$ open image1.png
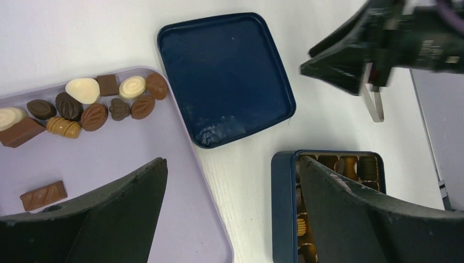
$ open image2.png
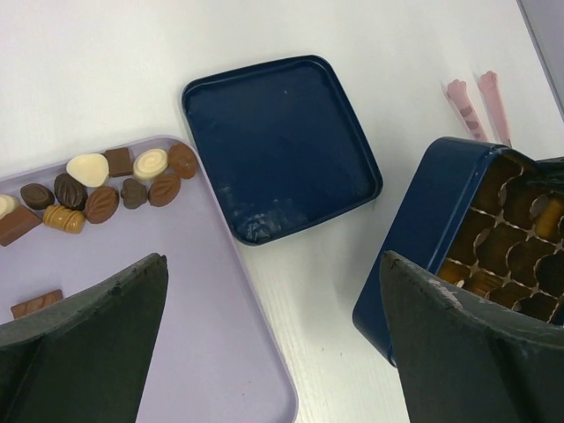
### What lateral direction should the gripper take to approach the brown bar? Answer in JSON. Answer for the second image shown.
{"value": "left"}

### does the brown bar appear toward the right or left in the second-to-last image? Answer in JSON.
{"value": "left"}

